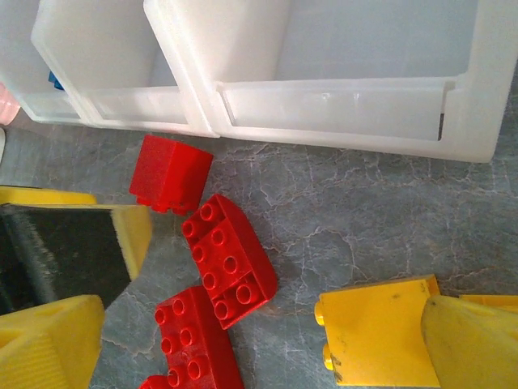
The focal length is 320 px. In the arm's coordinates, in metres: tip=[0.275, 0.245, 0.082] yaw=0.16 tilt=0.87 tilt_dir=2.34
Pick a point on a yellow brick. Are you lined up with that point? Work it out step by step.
Yellow brick: pixel (376, 328)
Spot straight below the gripper: (314, 300)
Gap right in the picture ≈ 0.022 m
Gap up in the picture ≈ -0.008 m
Picture right, in the arm's axes = (cos(yaw), sin(yaw)) = (cos(0.16), sin(0.16)) = (0.987, 0.159)
Picture up, in the arm's axes = (-sin(yaw), cos(yaw)) = (-0.159, 0.987)
Move = gap right × picture right + gap up × picture up = 0.022 × (0.987, 0.159) + (-0.008) × (-0.159, 0.987) = (0.023, -0.004) m
Goal = tip + move = (0.275, 0.245) + (0.023, -0.004) = (0.298, 0.241) m
Length of the move = √(0.023² + (-0.004)²) = 0.023 m
Lined up (within 0.02 m)? 0.023 ≥ 0.02, so no
